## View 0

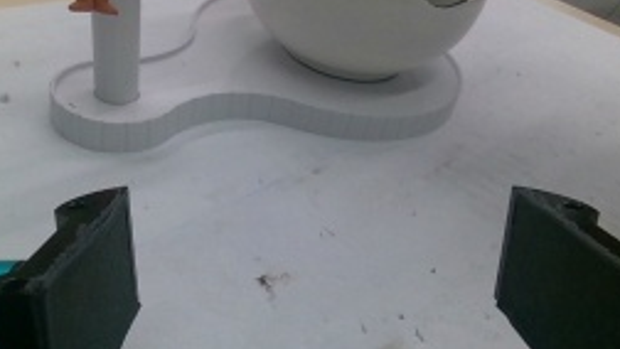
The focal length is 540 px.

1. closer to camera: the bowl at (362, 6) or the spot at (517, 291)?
The spot at (517, 291).
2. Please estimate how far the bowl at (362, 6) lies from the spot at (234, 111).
Around 7.9 centimeters.
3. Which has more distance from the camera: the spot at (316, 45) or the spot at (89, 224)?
The spot at (316, 45).
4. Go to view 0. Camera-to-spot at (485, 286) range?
Around 21.9 centimeters.
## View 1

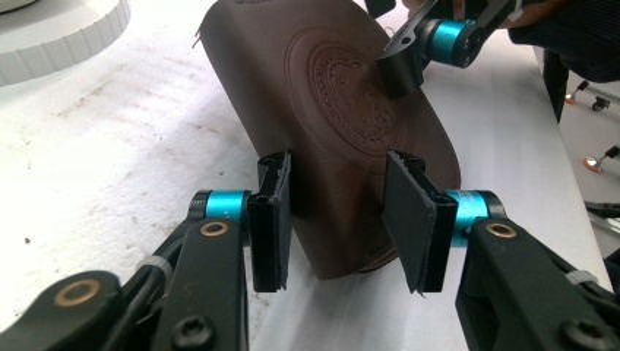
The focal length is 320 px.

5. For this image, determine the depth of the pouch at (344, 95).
Around 10.9 centimeters.
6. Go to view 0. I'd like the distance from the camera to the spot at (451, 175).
Around 27.8 centimeters.
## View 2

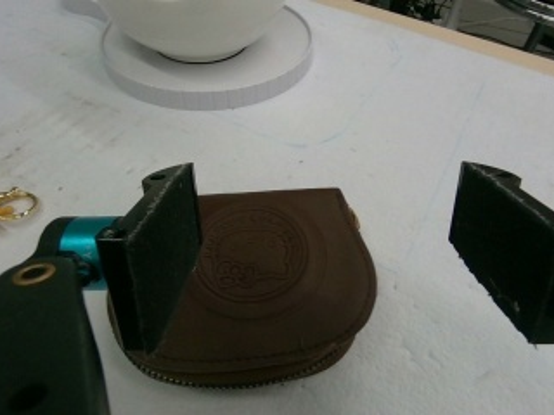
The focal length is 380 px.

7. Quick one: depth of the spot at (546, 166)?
Around 23.3 centimeters.
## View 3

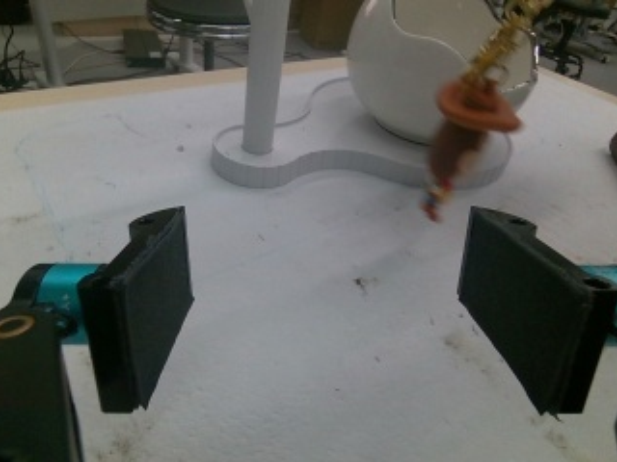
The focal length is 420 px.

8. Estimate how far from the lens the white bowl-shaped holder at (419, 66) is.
Around 26.0 centimeters.
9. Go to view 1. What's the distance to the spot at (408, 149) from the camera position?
Around 11.8 centimeters.
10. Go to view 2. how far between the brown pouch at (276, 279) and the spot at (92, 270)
Around 8.6 centimeters.
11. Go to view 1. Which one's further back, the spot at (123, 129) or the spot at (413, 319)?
The spot at (123, 129).
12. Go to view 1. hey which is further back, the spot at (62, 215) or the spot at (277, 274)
The spot at (62, 215).
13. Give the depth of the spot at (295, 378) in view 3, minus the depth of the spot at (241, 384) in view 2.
3.2 centimeters.
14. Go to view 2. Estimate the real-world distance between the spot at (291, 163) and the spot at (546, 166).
Around 16.5 centimeters.
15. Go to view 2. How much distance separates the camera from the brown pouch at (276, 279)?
Around 15.3 centimeters.
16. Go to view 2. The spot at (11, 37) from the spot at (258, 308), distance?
Around 33.3 centimeters.
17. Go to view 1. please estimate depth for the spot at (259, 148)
Around 10.8 centimeters.
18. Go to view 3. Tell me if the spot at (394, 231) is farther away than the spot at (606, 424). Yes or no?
Yes.
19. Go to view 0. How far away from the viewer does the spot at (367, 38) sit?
Around 26.7 centimeters.
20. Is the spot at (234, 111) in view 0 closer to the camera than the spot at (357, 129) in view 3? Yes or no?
Yes.
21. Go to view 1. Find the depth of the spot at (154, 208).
Around 12.4 centimeters.
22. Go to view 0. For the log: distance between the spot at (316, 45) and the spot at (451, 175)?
Around 9.5 centimeters.
